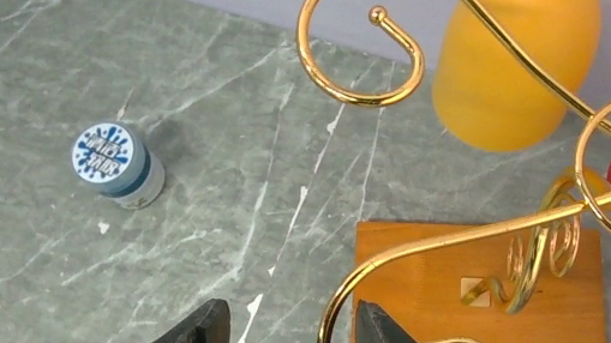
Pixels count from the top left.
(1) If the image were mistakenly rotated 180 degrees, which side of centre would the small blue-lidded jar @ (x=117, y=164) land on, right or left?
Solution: Right
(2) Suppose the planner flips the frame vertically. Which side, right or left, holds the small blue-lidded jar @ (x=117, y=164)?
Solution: Left
